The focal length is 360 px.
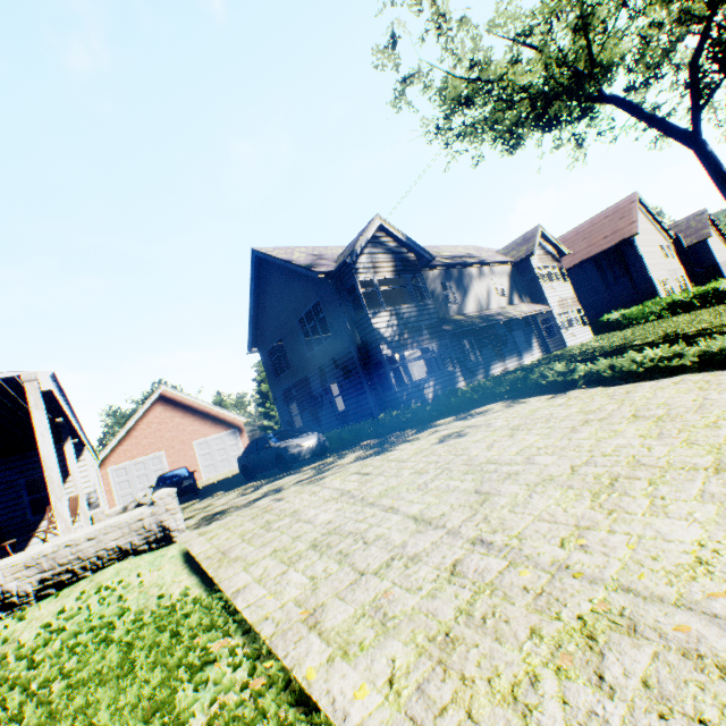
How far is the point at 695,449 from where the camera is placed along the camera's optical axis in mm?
4391

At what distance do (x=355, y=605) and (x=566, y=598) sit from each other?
5.68 ft

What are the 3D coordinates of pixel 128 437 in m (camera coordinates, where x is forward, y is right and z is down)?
(25.95, -16.75, 5.31)

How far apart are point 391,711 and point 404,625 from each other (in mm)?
702

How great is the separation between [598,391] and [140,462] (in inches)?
1113

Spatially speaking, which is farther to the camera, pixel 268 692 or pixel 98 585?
pixel 98 585

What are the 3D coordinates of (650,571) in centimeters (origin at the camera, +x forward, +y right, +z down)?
(266, 210, 152)

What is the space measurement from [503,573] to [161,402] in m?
29.7

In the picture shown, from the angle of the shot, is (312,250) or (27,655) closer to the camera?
(27,655)

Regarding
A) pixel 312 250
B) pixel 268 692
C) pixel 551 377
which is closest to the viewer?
pixel 268 692

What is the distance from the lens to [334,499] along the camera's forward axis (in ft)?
21.4

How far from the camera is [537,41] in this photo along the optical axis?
16219mm

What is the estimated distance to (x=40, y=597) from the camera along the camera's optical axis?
6.10 m

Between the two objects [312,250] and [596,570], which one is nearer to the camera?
[596,570]

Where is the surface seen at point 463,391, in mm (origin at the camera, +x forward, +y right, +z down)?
(12852, 3554, 1024)

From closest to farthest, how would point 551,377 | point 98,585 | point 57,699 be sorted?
point 57,699 < point 98,585 < point 551,377

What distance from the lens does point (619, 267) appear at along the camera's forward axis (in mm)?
31422

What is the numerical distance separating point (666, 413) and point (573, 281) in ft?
109

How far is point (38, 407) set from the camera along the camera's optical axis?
6945 millimetres

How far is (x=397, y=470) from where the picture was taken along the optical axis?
727 centimetres

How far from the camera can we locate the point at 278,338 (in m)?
21.4

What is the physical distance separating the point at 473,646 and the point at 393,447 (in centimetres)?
728

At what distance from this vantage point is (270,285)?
820 inches
